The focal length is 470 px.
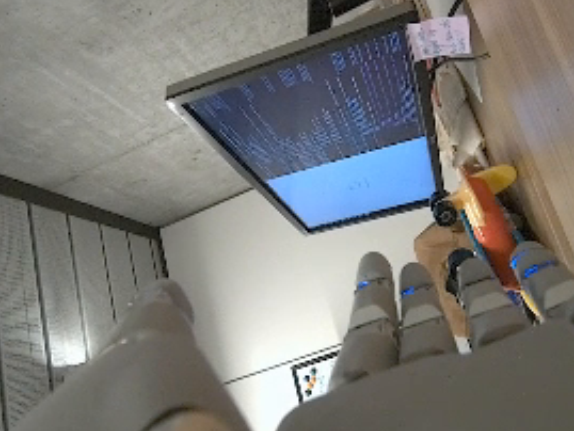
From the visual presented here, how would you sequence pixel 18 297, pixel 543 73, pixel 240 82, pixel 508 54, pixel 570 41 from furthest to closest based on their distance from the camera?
pixel 18 297, pixel 240 82, pixel 508 54, pixel 543 73, pixel 570 41

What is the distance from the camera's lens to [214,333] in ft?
8.703

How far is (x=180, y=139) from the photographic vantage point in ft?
6.557

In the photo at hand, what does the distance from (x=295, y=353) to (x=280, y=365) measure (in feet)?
0.327

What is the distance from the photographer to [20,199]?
2.065m

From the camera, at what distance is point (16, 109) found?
167.5 cm

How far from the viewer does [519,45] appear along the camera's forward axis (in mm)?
429

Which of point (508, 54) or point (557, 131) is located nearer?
point (557, 131)

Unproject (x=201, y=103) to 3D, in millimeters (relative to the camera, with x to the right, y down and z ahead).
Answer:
(-124, -151, 717)

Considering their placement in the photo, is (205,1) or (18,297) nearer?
(205,1)

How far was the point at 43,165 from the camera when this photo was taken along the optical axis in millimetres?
1984

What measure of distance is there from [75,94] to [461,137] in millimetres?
1296

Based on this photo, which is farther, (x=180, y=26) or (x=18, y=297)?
(x=18, y=297)

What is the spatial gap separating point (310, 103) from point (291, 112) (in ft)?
0.111

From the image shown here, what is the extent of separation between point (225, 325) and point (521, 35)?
2407mm

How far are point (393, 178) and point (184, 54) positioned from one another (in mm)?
935

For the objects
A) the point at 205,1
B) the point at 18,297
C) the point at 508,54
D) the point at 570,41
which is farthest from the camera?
the point at 18,297

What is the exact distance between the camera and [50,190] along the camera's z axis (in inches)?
85.07

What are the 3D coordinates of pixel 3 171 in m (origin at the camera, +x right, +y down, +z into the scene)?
(-1.126, -0.156, 1.971)

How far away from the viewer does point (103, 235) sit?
8.045 ft

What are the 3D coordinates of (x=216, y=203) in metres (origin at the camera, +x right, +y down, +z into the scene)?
(-0.370, -0.053, 2.578)

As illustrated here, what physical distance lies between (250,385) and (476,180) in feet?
6.146

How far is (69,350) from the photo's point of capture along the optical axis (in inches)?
77.99
